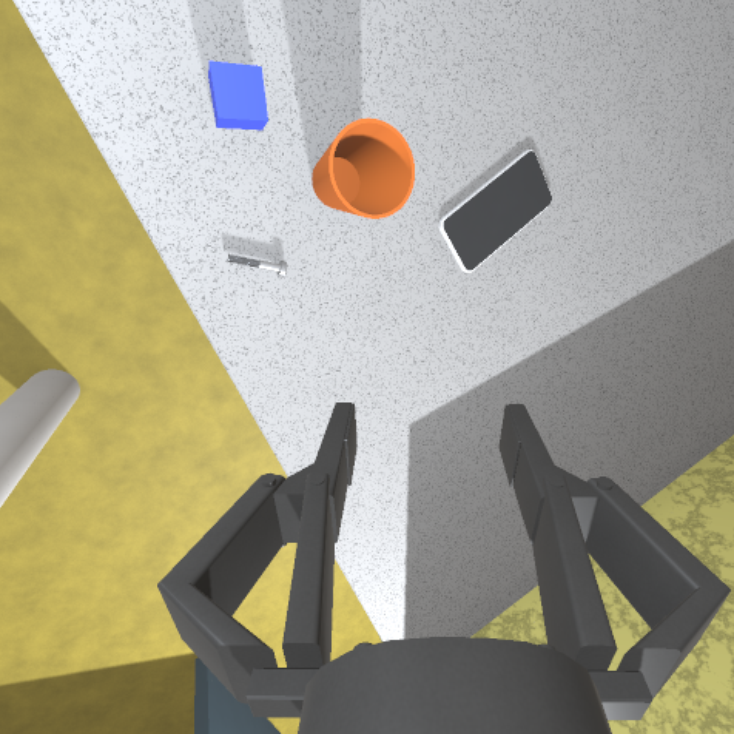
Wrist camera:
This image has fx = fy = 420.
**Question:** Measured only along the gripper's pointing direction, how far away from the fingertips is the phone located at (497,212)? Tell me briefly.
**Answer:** The approach depth from the fingertips to the phone located at (497,212) is about 375mm.

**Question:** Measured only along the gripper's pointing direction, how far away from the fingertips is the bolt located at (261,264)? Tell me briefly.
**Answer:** The approach depth from the fingertips to the bolt located at (261,264) is about 249mm.

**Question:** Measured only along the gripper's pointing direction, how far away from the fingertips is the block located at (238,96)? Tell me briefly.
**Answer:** The approach depth from the fingertips to the block located at (238,96) is about 250mm.

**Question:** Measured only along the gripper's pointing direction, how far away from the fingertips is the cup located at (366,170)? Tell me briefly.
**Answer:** The approach depth from the fingertips to the cup located at (366,170) is about 299mm.

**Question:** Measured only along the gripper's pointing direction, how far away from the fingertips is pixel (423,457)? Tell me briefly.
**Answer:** The approach depth from the fingertips to pixel (423,457) is about 283mm.

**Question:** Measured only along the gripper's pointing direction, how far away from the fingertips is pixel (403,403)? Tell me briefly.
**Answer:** The approach depth from the fingertips to pixel (403,403) is about 288mm.

